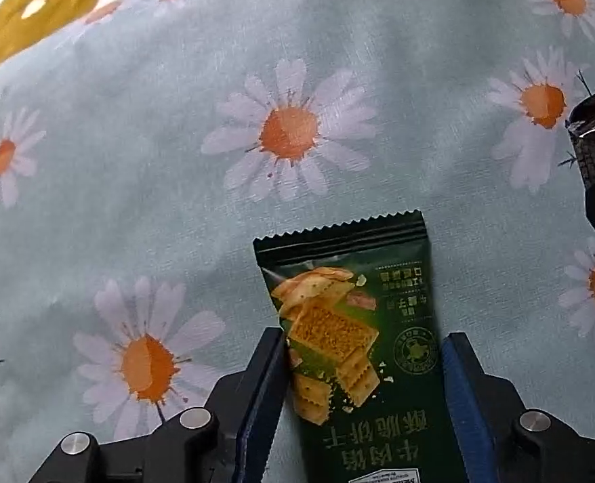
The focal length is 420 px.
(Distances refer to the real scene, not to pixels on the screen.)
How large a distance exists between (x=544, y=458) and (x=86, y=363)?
5.67 inches

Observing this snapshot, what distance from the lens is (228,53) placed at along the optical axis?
157mm

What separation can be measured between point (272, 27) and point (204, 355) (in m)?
0.130

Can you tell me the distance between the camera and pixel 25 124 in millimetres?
168

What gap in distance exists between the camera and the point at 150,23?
0.562 feet

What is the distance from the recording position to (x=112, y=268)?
0.462 feet

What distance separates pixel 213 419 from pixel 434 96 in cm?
12.7

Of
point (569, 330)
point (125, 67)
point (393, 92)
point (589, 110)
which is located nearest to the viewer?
point (589, 110)

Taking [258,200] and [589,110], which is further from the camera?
[258,200]

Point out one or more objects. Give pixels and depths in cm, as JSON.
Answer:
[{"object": "dark green cracker packet", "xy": [367, 405], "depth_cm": 10.8}, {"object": "light blue daisy cloth", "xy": [367, 93], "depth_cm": 14.3}]

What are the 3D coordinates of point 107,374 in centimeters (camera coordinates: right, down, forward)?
(-6.9, 4.7, 13.2)

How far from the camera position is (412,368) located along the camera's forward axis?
0.356 feet

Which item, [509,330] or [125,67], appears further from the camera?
[125,67]

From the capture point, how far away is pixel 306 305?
0.383ft

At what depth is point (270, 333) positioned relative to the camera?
0.374ft

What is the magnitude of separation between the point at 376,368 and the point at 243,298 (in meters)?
0.047

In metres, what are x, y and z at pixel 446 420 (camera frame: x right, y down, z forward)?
(0.040, 0.051, 0.103)

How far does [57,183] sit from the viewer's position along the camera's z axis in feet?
0.506
